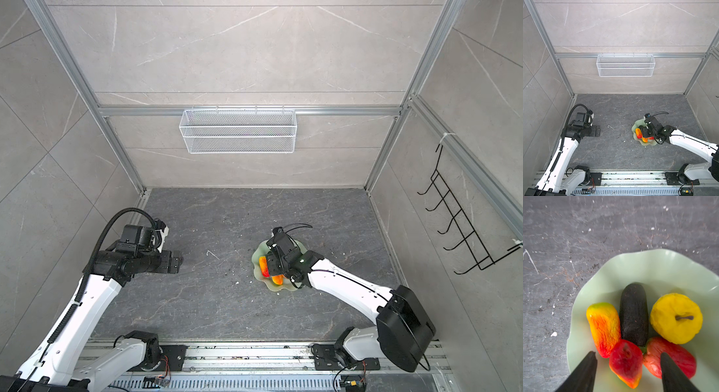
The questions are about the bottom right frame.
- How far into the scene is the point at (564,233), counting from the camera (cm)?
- 26.0 cm.
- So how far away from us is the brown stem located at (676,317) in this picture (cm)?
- 13.6 cm.
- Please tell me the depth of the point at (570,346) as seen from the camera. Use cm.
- 15.4 cm.
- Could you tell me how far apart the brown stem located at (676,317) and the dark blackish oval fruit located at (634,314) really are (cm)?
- 5.7 cm.
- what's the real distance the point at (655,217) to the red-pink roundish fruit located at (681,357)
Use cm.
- 24.9 cm.
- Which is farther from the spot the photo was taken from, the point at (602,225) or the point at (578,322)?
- The point at (602,225).
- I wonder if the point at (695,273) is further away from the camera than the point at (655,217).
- No.
